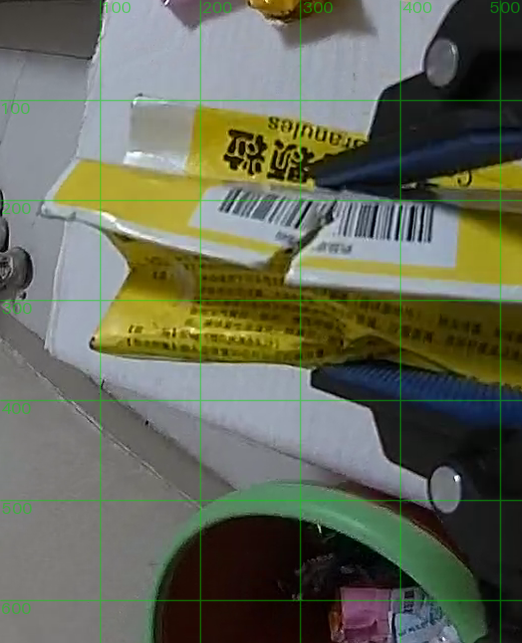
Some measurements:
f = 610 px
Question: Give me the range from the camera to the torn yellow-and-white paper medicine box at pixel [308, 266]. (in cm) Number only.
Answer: 10.1

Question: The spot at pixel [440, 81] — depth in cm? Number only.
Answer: 7.9

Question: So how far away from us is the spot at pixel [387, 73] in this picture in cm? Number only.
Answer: 32.6

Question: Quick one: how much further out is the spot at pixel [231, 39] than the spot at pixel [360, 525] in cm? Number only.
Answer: 10.0

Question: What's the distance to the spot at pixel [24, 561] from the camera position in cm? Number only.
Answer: 60.7

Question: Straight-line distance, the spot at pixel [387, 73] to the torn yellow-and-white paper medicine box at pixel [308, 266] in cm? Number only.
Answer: 26.9

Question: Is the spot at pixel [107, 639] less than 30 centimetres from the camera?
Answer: no

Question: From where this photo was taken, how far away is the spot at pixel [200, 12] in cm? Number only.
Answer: 40.3

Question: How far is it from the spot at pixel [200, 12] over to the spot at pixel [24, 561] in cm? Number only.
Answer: 57.7

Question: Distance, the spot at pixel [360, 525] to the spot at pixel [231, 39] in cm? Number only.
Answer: 31.6

